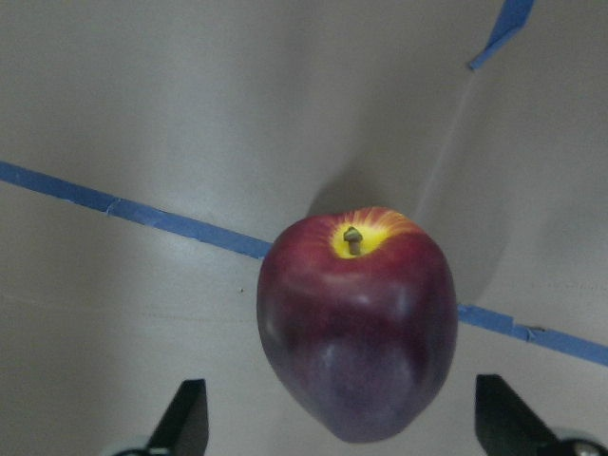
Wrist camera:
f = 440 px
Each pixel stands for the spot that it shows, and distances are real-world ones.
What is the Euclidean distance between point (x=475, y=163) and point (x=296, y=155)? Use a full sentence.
In the real scene, point (x=475, y=163) and point (x=296, y=155) are separated by 73 mm, point to point.

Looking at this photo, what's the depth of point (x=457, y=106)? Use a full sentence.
From the lens, point (x=457, y=106) is about 171 mm away.

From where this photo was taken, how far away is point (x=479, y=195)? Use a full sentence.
Point (x=479, y=195) appears at a camera distance of 182 mm.

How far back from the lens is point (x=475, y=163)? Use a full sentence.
Along the camera's viewing axis, point (x=475, y=163) is 178 mm out.

